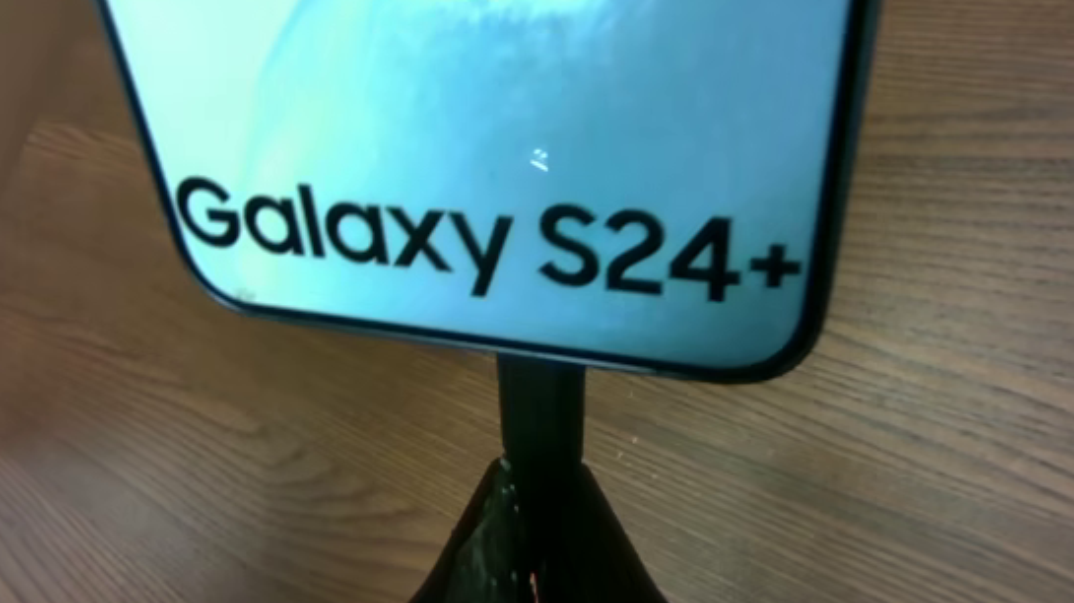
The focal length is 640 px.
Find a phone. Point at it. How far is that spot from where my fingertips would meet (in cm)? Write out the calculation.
Where the fingertips would meet: pixel (554, 494), depth ≈ 9.5 cm
Phone: pixel (497, 111), depth ≈ 6.1 cm
Forward = object depth - fingertip depth = 6.1 - 9.5 = -3.4 cm
Right of the fingertips ≈ -0.5 cm
Down from the fingertips ≈ -4.9 cm
Straight-line distance = √(forward² + right² + down²) = √((-3.4)² + (-0.5)² + (-4.9)²) = 6.0 cm
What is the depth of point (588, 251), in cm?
6.6
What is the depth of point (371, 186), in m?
0.07
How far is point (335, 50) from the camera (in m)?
0.06
